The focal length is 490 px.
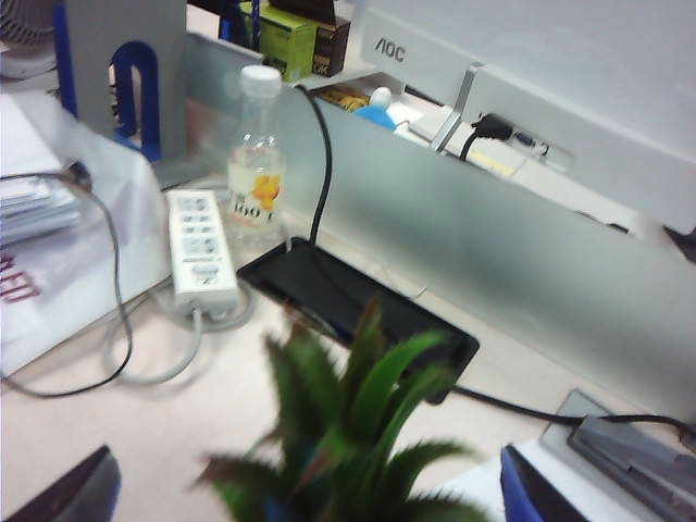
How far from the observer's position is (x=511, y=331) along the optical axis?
0.561 meters

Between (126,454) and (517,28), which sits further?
(517,28)

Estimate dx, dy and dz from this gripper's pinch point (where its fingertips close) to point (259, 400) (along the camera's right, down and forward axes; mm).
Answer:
(-75, 87, 339)

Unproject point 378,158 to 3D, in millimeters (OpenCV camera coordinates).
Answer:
(28, -116, 566)

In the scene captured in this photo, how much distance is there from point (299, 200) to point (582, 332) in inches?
14.79

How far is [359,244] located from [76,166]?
1.100 feet

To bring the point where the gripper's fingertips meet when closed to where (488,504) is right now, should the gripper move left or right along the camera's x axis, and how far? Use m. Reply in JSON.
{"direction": "right", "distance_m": 0.116}

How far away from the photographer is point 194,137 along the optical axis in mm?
728

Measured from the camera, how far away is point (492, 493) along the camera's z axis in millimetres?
405

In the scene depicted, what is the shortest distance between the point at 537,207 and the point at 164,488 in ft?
1.331

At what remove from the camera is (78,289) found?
451 millimetres

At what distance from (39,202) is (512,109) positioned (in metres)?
0.531

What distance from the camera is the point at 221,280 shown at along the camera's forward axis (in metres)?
0.481

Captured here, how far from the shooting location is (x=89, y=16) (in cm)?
53.2

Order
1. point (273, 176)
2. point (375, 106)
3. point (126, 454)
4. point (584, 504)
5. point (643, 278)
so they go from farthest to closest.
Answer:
point (375, 106) → point (273, 176) → point (643, 278) → point (584, 504) → point (126, 454)

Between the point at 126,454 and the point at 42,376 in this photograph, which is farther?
the point at 42,376

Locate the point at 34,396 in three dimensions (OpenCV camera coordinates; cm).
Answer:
(-25.8, 11.0, 39.9)

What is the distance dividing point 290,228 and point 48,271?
0.276m

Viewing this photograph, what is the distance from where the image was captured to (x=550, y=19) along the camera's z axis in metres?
0.559

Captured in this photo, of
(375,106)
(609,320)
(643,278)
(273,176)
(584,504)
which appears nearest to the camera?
(584,504)

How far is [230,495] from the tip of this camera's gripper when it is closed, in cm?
8.0

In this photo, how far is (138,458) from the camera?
375 mm

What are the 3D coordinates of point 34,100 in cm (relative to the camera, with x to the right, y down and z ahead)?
(-40.3, -20.0, 62.4)

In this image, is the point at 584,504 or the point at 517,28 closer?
the point at 584,504

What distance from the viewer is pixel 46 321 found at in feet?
1.401

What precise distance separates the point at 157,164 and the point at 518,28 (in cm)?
50.9

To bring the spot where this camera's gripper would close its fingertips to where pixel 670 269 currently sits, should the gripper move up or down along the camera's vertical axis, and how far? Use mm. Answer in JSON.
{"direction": "up", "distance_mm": 29}
